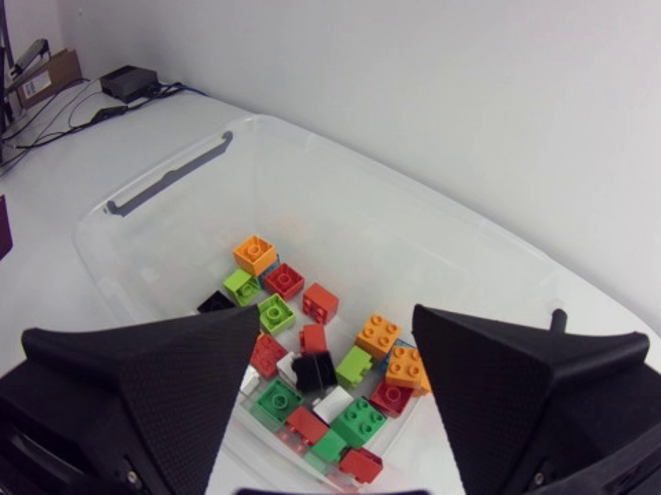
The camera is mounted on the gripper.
- If the robot picked up the orange plastic brick at (378, 334), would it need to carry it left or right to reach the lime green brick at (277, 315)?
- left
- Does the orange plastic brick at (378, 334) come in wider than 50 mm? Answer yes or no.
- no
